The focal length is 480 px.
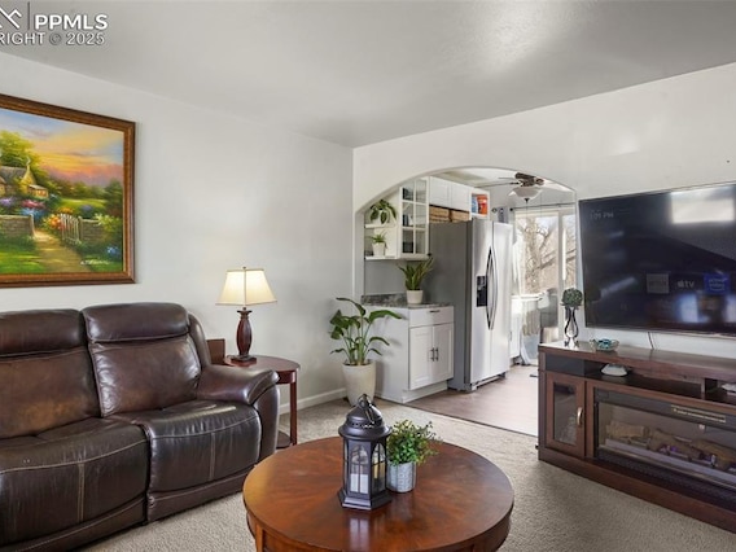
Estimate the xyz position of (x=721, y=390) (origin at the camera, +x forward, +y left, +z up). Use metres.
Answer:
(2.57, -1.87, -0.61)

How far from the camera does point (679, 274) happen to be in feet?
9.08

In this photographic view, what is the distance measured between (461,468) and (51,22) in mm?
2836

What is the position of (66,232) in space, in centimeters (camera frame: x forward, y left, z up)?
(290, 185, 27)

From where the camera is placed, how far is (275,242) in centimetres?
411

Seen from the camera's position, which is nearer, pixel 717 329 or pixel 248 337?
pixel 717 329

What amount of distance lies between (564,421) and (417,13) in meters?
2.57

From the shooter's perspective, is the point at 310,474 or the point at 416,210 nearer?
the point at 310,474

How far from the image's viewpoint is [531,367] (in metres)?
6.23

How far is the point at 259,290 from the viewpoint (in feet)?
11.0

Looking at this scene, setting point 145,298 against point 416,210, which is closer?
point 145,298

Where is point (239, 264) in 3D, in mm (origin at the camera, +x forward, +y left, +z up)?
(3823, 1038, 89)

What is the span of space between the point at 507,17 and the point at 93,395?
2865 mm

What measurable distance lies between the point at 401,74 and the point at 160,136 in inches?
68.7

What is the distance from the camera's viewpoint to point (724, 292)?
8.56 ft

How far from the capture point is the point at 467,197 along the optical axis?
5982 mm

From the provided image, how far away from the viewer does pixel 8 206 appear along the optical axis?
2668 mm

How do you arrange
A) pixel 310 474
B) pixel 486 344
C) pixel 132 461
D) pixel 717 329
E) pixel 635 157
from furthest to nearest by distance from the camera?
pixel 486 344 → pixel 635 157 → pixel 717 329 → pixel 132 461 → pixel 310 474

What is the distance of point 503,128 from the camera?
12.2 feet

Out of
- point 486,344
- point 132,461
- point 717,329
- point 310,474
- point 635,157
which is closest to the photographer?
point 310,474

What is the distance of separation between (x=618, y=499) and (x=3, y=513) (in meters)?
2.92

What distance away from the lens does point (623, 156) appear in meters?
3.17

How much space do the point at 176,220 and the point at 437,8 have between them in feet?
7.45
